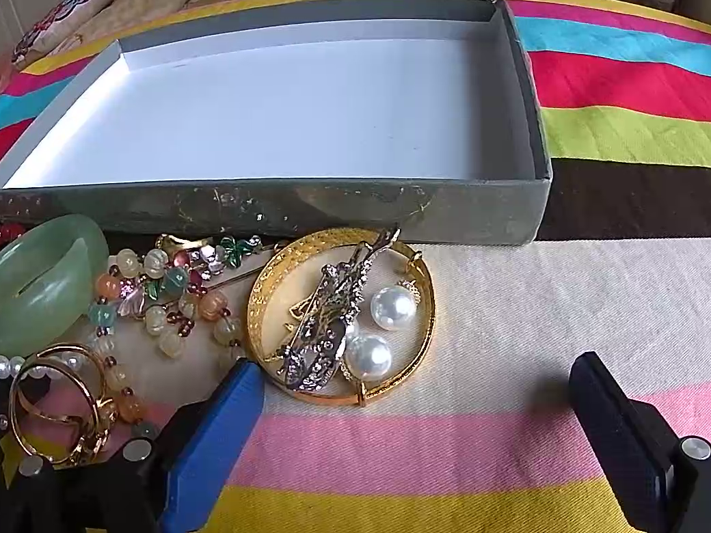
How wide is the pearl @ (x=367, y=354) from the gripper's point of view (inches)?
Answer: I'd put it at 0.5 in.
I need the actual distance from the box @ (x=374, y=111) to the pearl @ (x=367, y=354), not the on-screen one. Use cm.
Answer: That's roughly 12.7 cm.
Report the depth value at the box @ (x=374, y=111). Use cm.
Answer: 19.5 cm or so.
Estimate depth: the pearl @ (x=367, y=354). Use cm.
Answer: Around 11.2 cm.
